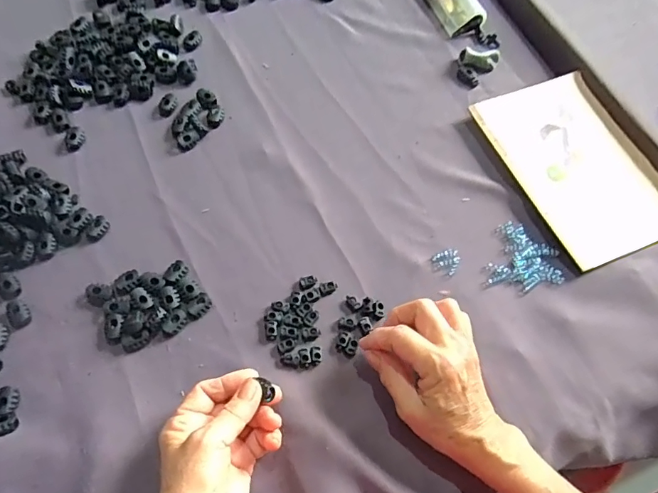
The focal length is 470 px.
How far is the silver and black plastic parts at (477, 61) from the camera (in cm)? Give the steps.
Opposite edges: (494, 33), (469, 88)
Real span: about 6.9 cm
Span in the image = sqrt((494 - 469)^2 + (88 - 33)^2) = 60 px
Depth = focal length * real span / span in the image = 470 * 6.9 / 60 = 54.0 cm
